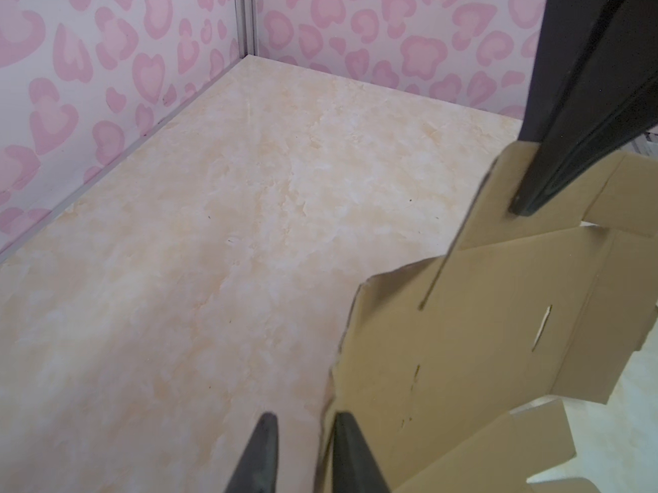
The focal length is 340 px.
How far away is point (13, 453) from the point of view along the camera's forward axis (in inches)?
9.76

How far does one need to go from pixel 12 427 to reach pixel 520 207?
0.386 meters

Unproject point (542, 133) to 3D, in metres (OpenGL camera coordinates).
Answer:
(0.083, 0.042, -0.137)

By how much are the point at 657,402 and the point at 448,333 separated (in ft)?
1.026

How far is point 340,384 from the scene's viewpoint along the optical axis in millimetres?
109

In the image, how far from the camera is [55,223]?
1.265 feet

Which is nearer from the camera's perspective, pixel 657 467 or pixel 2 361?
pixel 2 361

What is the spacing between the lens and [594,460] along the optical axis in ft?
0.995

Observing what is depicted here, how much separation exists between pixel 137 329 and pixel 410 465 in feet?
0.871

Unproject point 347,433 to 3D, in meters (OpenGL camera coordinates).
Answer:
(0.004, -0.042, -0.084)

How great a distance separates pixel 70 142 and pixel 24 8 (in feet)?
0.465

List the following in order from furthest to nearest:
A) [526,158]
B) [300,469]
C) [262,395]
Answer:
[262,395]
[300,469]
[526,158]

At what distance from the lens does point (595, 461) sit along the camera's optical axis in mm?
303

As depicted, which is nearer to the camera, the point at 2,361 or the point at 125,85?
the point at 2,361

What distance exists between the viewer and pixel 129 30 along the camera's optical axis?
18.04 inches

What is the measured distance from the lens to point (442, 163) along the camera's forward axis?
1.784 ft

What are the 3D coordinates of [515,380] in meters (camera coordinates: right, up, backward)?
(0.137, -0.093, -0.265)

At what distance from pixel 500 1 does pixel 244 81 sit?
47.3 centimetres

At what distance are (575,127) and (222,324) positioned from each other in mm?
307

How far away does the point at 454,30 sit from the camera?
64.3 centimetres

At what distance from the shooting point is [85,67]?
0.411 metres

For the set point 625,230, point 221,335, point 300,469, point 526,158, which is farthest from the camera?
point 221,335

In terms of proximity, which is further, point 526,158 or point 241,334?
point 241,334
